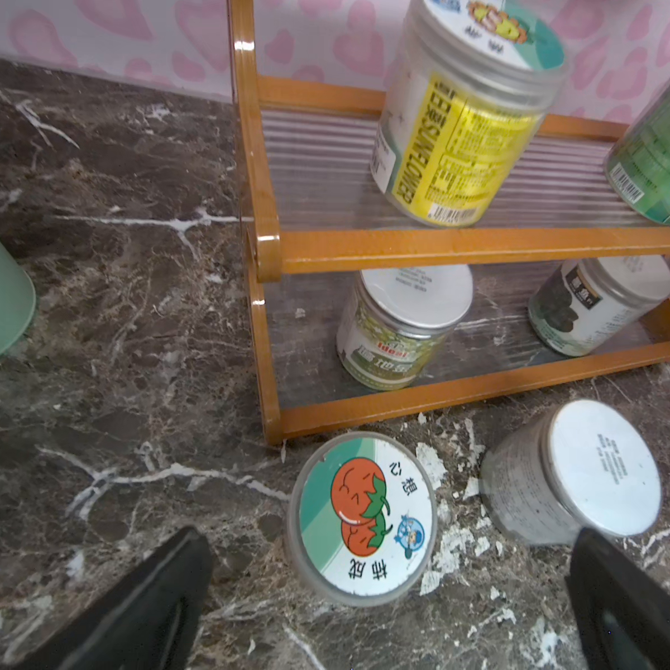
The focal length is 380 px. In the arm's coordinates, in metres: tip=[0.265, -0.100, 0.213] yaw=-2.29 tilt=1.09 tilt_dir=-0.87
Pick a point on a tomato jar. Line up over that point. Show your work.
Tomato jar: pixel (363, 498)
Where the gripper would land: (324, 575)
Error right in the image ≈ 0.019 m
Error up in the image ≈ 0.034 m
Image right, in the arm's axes = (cos(yaw), sin(yaw)) = (cos(-2.29), sin(-2.29)) = (-0.659, -0.752)
Image up, in the arm's axes = (-sin(yaw), cos(yaw)) = (0.752, -0.659)
Move = error right × image right + error up × image up = 0.019 × (-0.659, -0.752) + 0.034 × (0.752, -0.659) = (0.013, -0.037) m
New position = tip + move = (0.265, -0.100) + (0.013, -0.037) = (0.278, -0.137) m
Length of the move = √(0.013² + (-0.037)²) = 0.039 m
Lined up to begin with (within 0.02 m)? 0.039 ≥ 0.02, so no
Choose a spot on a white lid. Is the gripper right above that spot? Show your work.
White lid: pixel (601, 456)
Where the gripper would land: (324, 575)
Error right in the image ≈ 0.176 m
Error up in the image ≈ 0.064 m
Image right, in the arm's axes = (cos(yaw), sin(yaw)) = (cos(-2.29), sin(-2.29)) = (-0.659, -0.752)
Image up, in the arm's axes = (-sin(yaw), cos(yaw)) = (0.752, -0.659)
Move = error right × image right + error up × image up = 0.176 × (-0.659, -0.752) + 0.064 × (0.752, -0.659) = (-0.068, -0.175) m
New position = tip + move = (0.265, -0.100) + (-0.068, -0.175) = (0.197, -0.275) m
Length of the move = √((-0.068)² + (-0.175)²) = 0.188 m
Lined up (within 0.02 m)? 0.188 ≥ 0.02, so no
